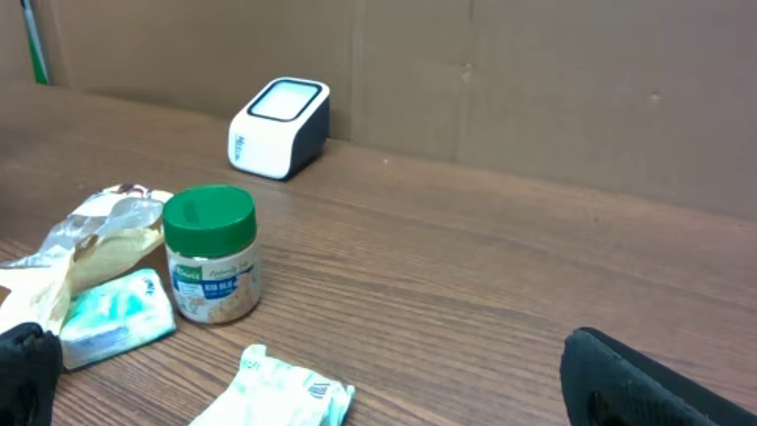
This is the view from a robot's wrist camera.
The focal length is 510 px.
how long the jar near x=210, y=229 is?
roughly 9.8 cm
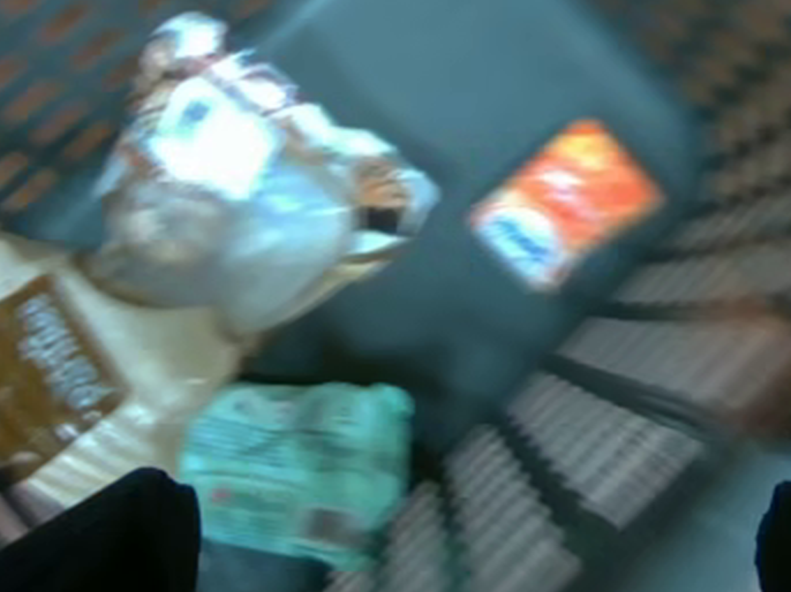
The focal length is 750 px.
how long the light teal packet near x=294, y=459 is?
roughly 10.3 cm
